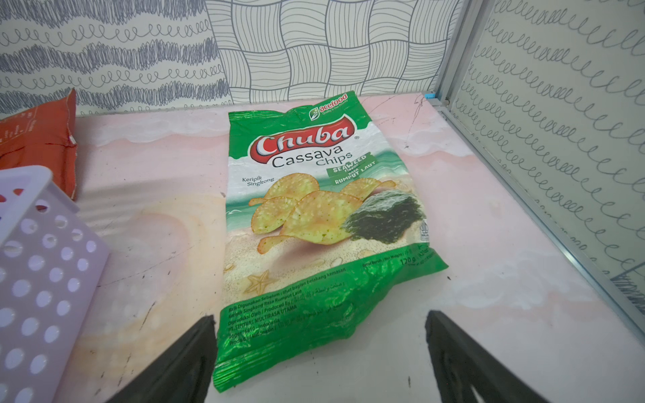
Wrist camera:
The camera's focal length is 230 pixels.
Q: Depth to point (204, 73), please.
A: 14.5in
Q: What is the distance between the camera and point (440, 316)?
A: 3.5in
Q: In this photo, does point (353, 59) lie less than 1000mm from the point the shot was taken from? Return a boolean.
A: True
